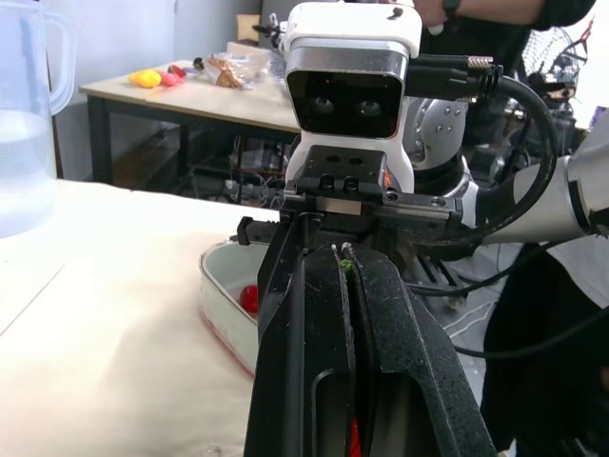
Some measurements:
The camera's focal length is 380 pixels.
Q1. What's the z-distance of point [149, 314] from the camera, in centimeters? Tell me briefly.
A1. Point [149, 314] lies at roughly 38 cm from the camera.

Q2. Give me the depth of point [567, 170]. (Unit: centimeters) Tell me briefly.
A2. Measured from the camera, point [567, 170] is 28 cm away.

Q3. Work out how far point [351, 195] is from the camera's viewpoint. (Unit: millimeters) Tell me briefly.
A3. The depth of point [351, 195] is 147 mm.

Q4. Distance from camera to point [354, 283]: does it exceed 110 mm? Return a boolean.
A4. False

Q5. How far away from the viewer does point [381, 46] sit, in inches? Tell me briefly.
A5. Looking through the camera, point [381, 46] is about 5 in away.

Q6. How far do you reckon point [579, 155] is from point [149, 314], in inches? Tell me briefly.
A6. Measured in 3D, the distance from point [579, 155] to point [149, 314] is 16 in.

